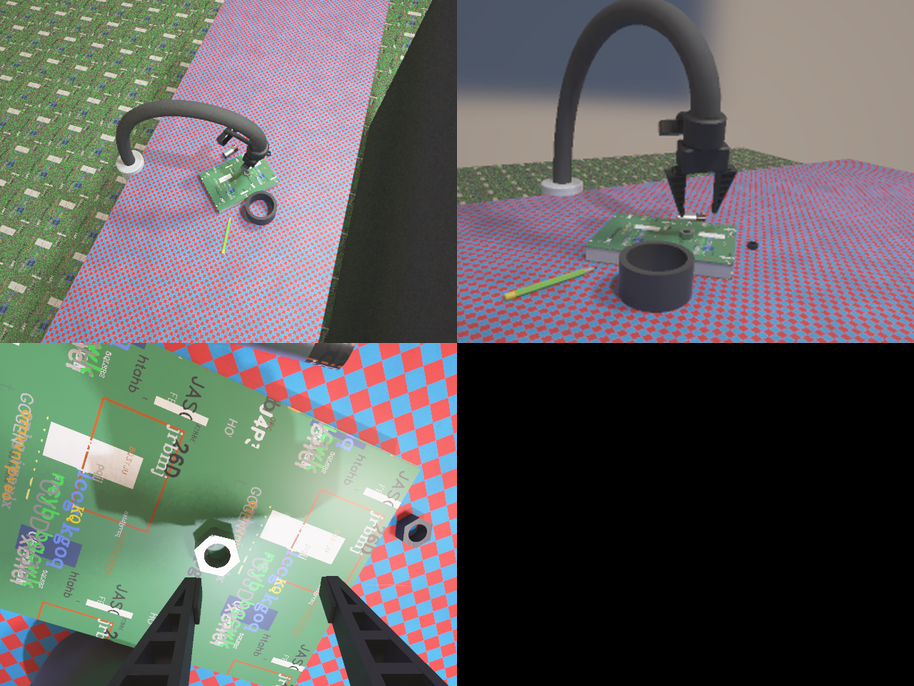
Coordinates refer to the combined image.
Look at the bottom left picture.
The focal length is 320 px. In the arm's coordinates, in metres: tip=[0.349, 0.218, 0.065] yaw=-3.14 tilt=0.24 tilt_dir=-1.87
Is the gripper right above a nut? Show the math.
Nut: at (219, 563)
Going straight down, the gripper lands at: (248, 546)
Offset right in the picture ≈ -0.015 m
Offset up in the picture ≈ -0.006 m
Picture right, in the arm's axes = (cos(yaw), sin(yaw)) = (cos(-3.14), sin(-3.14)) = (-1.000, -0.002)
Picture up, in the arm's axes = (-sin(yaw), cos(yaw)) = (0.002, -1.000)
Move = offset right × picture right + offset up × picture up = -0.015 × (-1.000, -0.002) + (-0.006) × (0.002, -1.000) = (0.015, 0.006) m
New position = tip + move = (0.349, 0.218) + (0.015, 0.006) = (0.364, 0.224) m
Length of the move = √(0.015² + 0.006²) = 0.016 m
Lined up (within 0.02 m)? 0.016 < 0.02, so yes
